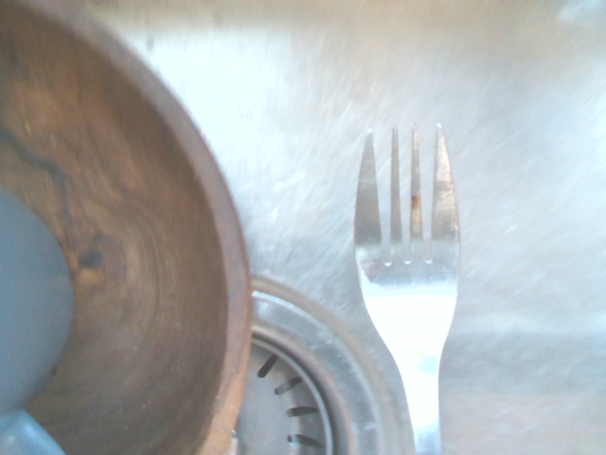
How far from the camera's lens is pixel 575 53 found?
16.6 cm

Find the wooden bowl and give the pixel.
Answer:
(213, 246)

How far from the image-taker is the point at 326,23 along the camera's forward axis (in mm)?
168

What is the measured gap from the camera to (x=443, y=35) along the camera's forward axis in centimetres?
16.8

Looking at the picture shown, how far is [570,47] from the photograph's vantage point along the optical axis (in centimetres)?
16.6

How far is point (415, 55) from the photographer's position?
0.551ft

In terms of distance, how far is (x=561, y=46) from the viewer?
0.167 m

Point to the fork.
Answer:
[407,307]

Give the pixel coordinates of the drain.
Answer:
(286,407)
